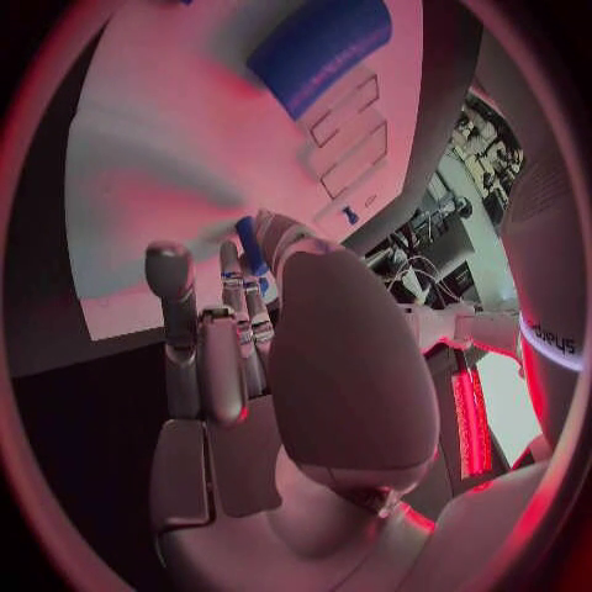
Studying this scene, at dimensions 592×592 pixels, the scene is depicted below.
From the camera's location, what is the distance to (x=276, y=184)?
125 millimetres

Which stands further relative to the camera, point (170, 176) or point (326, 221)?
point (326, 221)

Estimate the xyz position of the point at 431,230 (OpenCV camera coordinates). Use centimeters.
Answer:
(118.4, -44.3, 107.7)

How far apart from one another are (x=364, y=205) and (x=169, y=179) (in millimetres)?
245

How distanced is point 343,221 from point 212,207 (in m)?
0.20

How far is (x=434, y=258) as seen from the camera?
1.11 metres

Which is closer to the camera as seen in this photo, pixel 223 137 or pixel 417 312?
pixel 223 137

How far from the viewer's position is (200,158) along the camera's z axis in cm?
7.5

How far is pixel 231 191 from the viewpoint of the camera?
0.350ft

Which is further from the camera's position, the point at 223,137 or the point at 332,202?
the point at 332,202

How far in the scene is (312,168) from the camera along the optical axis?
0.13 metres

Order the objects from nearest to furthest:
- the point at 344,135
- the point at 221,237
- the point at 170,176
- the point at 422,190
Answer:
the point at 170,176, the point at 344,135, the point at 221,237, the point at 422,190

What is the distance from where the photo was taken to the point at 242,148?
0.278ft

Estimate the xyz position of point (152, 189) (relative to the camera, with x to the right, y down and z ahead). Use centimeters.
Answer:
(-8.0, -4.8, 6.8)

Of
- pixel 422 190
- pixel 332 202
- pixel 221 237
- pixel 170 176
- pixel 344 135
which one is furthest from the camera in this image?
pixel 422 190

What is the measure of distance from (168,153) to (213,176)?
0.03 metres

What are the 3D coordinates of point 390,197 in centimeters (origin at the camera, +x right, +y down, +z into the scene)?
(18.9, -14.9, 26.5)

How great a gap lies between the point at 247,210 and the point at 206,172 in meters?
0.05

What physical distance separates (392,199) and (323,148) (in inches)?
10.46

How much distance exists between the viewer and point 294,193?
144 mm

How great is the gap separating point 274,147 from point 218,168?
0.127 feet

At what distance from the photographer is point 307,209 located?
17.6cm

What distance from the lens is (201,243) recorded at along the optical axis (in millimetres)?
129
